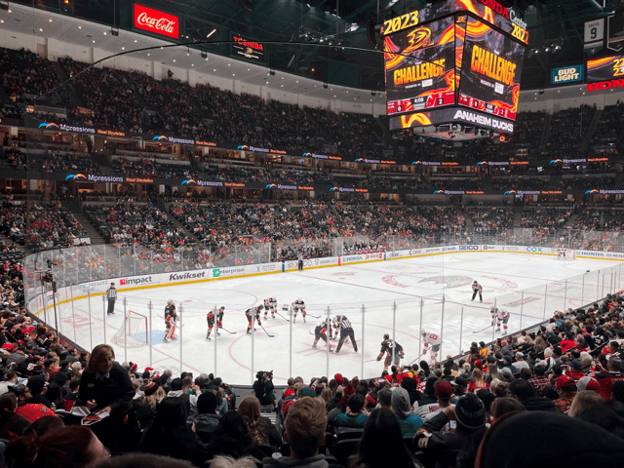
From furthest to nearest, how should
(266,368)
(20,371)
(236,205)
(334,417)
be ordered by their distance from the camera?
(236,205), (266,368), (20,371), (334,417)

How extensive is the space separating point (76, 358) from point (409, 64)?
18.8 metres

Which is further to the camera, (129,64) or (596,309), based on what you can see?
(129,64)

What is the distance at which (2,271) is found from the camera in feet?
60.2

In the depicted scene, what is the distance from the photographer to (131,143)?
38094 mm

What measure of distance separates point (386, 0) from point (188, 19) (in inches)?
640

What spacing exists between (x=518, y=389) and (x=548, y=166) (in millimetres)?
53940

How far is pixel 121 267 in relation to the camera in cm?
2162

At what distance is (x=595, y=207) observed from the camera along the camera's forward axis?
46.8 m

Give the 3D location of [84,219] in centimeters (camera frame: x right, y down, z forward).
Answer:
(-1399, -87, 2736)

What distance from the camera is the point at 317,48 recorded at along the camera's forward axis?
45.2m

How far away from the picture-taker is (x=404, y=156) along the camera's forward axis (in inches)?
2136

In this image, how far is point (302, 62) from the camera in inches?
1859

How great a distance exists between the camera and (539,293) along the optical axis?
16.5 meters

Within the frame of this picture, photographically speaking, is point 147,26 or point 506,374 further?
point 147,26

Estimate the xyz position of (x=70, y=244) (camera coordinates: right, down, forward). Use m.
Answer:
(-11.47, 0.49, 21.16)

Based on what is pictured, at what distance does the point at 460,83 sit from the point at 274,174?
26.2m

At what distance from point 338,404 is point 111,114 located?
1324 inches

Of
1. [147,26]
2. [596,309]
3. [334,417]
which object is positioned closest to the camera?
[334,417]

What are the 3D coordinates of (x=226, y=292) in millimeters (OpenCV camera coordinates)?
(-4301, 2925, 22438)

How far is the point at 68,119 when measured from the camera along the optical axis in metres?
29.5

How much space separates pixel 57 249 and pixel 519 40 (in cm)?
2332

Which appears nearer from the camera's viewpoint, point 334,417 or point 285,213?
point 334,417
